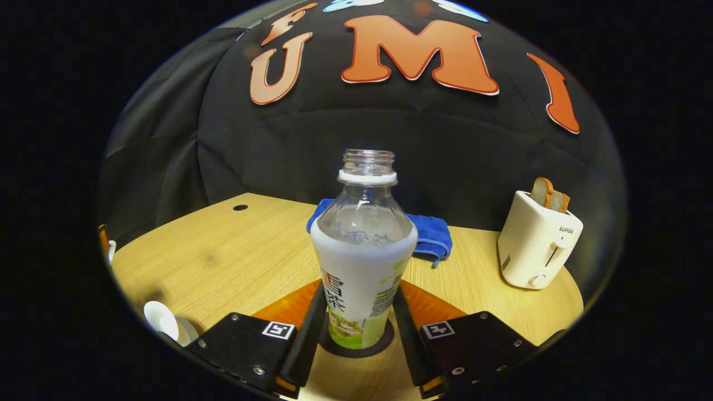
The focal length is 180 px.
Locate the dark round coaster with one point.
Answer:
(360, 353)

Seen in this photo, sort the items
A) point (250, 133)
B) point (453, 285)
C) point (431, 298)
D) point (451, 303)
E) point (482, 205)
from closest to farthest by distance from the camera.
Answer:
1. point (431, 298)
2. point (451, 303)
3. point (453, 285)
4. point (482, 205)
5. point (250, 133)

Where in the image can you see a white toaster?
(537, 245)

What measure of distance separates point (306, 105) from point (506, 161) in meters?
0.49

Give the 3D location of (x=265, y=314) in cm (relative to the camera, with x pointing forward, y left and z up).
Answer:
(8.0, 5.7, -7.7)

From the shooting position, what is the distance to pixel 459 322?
0.209 ft

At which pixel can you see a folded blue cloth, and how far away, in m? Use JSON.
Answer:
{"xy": [431, 234], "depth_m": 0.303}

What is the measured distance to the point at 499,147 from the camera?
26.4cm

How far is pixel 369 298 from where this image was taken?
8.7 cm

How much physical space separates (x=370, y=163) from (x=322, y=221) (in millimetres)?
40

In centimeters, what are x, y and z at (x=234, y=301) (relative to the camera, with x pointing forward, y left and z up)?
(17.2, 17.4, -15.3)

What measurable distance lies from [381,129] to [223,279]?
0.44 meters

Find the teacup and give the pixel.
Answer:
(160, 319)

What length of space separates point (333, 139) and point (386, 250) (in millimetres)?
387

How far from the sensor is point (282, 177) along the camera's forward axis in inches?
20.00

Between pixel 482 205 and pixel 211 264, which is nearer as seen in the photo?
pixel 211 264

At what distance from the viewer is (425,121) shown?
0.31 m

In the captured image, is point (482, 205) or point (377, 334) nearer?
point (377, 334)

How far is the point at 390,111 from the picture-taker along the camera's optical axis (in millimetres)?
323

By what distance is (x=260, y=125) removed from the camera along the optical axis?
0.45m

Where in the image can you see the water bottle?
(363, 261)

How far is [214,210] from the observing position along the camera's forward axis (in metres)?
0.46
